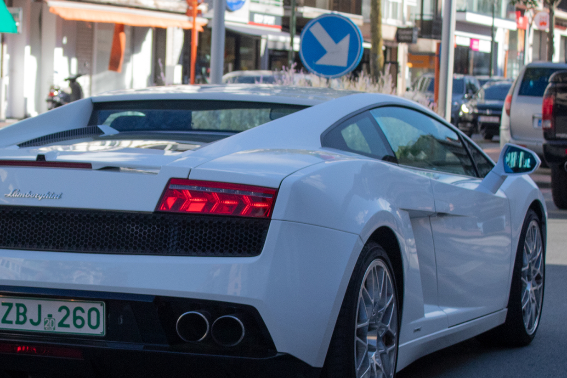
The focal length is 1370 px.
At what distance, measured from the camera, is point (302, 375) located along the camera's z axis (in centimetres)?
464

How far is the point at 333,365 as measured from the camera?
481cm

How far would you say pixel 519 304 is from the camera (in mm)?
7032

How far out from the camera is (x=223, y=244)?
14.7 feet

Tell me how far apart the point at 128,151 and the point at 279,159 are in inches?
21.0

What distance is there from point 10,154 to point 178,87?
60.7 inches

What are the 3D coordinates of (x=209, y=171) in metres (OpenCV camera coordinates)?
(-0.24, -0.06, 4.53)

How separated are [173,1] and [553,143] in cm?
2596

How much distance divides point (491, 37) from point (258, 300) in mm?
66777

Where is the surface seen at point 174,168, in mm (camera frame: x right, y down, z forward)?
(-362, -69, 4544)

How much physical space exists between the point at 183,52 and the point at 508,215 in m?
36.8

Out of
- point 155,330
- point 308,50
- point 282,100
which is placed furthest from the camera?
point 308,50

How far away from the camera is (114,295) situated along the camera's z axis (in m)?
4.49

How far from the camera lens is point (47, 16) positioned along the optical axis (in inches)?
1421

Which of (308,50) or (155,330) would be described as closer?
(155,330)

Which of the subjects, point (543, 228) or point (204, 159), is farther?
point (543, 228)

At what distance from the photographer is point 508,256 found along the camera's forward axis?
6824mm

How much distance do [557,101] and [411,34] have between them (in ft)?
97.1

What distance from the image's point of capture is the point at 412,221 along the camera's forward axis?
557 centimetres

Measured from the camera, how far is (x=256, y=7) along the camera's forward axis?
46.6 metres

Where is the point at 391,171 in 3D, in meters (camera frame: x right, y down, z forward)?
(0.42, -0.07, 5.43)

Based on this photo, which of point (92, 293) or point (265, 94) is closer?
point (92, 293)

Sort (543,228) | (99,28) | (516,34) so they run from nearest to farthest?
1. (543,228)
2. (99,28)
3. (516,34)
